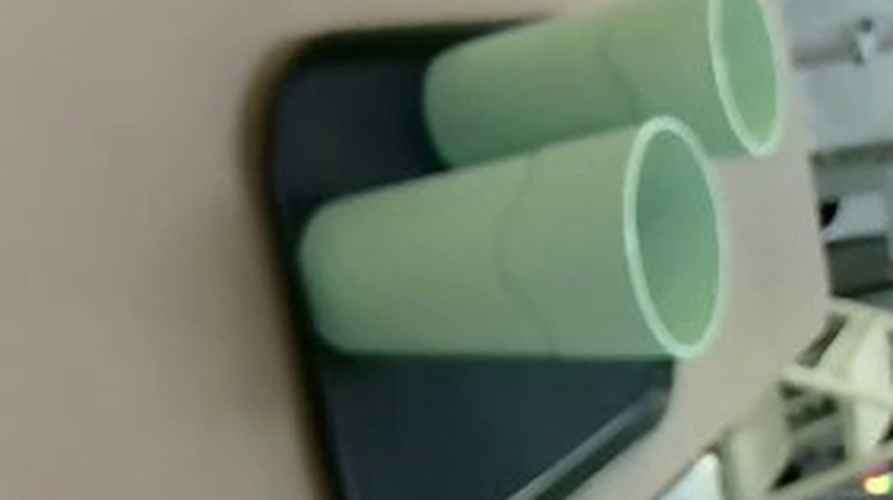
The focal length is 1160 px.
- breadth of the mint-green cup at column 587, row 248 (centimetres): 7
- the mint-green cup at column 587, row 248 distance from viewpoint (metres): 0.39
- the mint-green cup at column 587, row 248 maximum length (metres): 0.17
